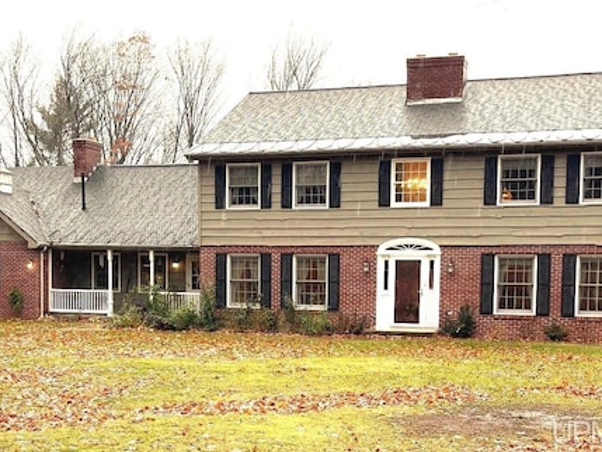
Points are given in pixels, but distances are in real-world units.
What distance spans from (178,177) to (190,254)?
3.17 m

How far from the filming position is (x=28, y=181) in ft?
84.6

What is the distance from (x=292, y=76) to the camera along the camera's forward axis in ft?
119

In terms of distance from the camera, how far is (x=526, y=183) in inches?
704

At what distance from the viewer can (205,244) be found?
65.7 feet

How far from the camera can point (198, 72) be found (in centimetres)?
3689

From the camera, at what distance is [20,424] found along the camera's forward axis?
8.25 meters

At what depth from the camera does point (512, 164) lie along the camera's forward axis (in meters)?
17.9

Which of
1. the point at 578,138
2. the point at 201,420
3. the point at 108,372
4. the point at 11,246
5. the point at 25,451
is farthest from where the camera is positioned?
the point at 11,246

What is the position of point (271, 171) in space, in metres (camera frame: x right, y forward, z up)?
(-0.80, 19.40, 1.46)

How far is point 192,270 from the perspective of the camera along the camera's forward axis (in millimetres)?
22637

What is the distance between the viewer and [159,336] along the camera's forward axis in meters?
18.0

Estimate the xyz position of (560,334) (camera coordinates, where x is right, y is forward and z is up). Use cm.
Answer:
(617, 1739, -259)

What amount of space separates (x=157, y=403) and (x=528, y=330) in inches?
433

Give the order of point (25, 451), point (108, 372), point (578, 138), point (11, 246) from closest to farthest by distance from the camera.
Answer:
1. point (25, 451)
2. point (108, 372)
3. point (578, 138)
4. point (11, 246)

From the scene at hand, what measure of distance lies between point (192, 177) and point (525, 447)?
59.5 ft

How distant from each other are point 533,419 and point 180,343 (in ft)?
31.1

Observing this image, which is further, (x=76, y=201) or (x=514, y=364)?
(x=76, y=201)

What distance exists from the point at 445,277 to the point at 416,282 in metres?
0.81

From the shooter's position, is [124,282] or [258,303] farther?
[124,282]

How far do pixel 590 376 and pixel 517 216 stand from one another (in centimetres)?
614

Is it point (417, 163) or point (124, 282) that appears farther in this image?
point (124, 282)

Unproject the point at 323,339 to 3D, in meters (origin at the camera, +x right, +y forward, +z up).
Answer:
(0.55, 17.70, -2.78)
